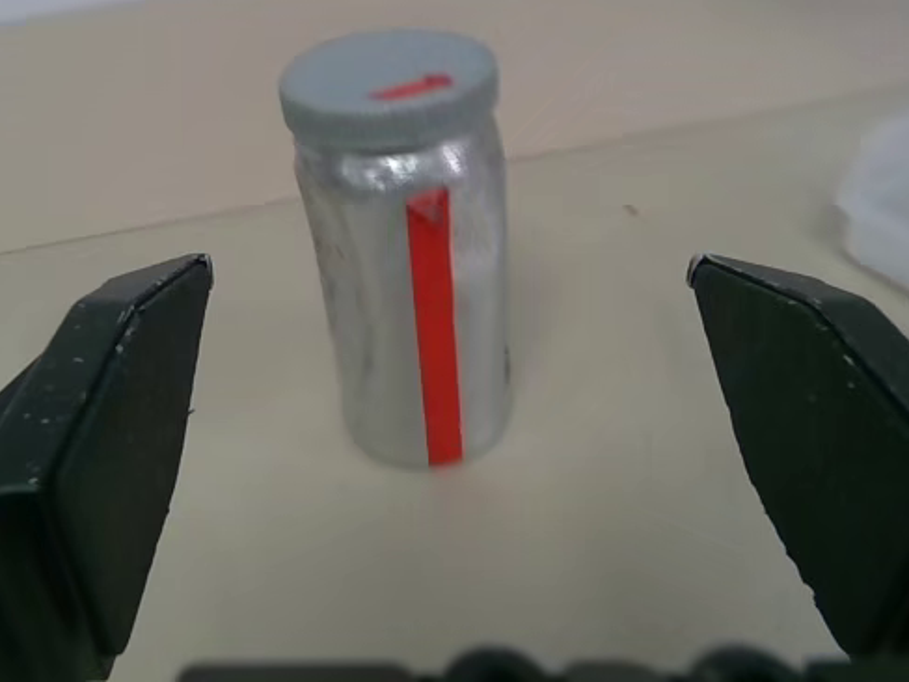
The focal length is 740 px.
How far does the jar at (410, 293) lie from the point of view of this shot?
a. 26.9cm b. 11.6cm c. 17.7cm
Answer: c
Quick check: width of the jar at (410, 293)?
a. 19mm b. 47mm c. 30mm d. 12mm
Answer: b
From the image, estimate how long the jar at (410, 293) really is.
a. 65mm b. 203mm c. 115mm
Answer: c
